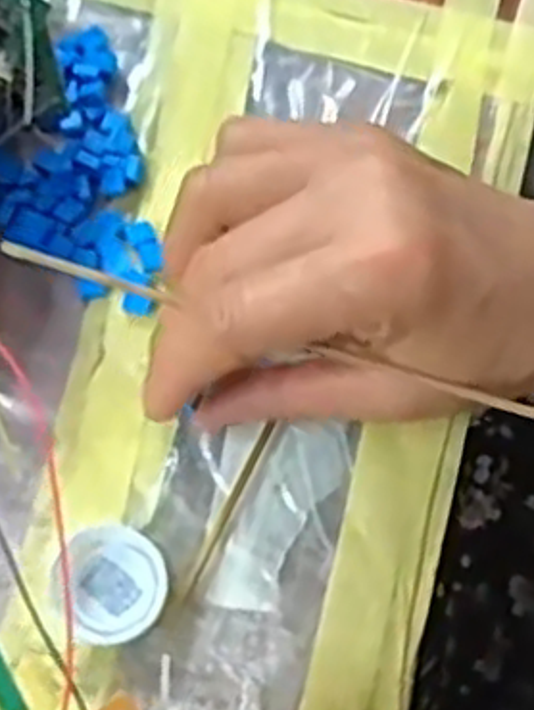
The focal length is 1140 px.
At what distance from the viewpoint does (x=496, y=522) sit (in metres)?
0.389

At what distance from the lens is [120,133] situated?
36.3cm

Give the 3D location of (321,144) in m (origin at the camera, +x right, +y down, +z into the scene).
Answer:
(0.014, -0.054, 0.294)

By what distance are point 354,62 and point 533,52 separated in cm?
6.1

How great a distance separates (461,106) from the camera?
14.42 inches

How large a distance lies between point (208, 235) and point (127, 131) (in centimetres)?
8.2

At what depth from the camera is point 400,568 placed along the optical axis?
317mm

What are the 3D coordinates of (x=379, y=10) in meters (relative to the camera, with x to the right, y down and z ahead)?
(0.038, -0.116, 0.381)

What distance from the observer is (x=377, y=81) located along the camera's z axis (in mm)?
370

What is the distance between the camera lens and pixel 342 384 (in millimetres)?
298

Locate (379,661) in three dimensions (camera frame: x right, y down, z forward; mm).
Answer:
(31, 82, 309)

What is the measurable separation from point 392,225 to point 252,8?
14.5 centimetres

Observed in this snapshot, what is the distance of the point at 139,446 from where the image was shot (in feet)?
1.098

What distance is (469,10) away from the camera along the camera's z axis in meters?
0.382

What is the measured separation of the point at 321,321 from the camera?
271 mm

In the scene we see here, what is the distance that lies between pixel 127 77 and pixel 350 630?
0.624ft
